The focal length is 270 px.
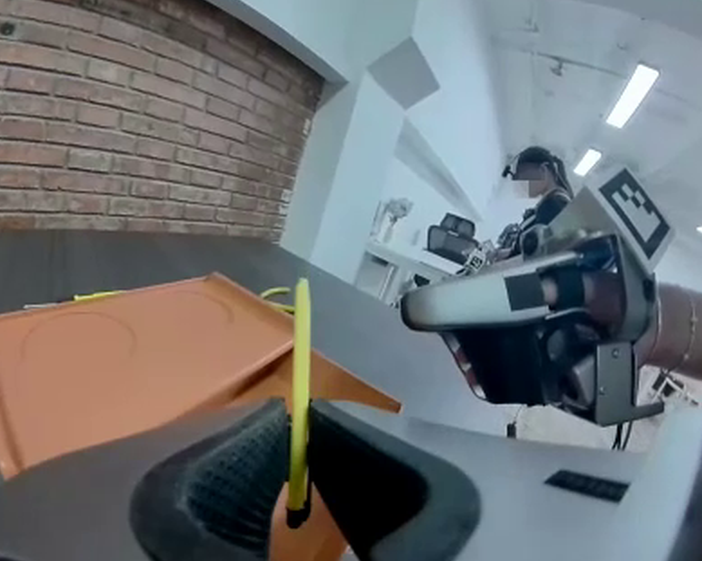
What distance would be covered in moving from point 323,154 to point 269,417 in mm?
1090

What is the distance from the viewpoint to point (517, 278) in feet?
0.46

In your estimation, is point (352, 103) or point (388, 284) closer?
point (352, 103)

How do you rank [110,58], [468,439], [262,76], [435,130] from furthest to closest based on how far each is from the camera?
[435,130], [262,76], [110,58], [468,439]

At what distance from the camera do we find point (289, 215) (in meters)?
1.13

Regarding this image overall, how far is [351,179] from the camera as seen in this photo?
111.0 centimetres

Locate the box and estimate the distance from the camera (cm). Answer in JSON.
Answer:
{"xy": [121, 361], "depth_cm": 13.7}

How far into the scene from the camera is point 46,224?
41.0 cm

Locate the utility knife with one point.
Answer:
(296, 379)

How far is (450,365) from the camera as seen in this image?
481 millimetres

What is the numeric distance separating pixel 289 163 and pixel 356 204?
0.35m

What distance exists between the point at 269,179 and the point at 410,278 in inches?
91.45

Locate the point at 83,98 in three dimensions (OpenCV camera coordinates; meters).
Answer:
(-0.618, -0.447, 0.375)

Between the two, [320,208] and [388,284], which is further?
[388,284]

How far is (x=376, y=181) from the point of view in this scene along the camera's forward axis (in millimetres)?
1271

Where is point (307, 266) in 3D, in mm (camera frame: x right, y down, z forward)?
(-117, -39, 737)

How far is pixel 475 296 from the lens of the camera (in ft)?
0.49

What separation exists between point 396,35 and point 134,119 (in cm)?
94.3

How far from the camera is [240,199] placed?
912 mm
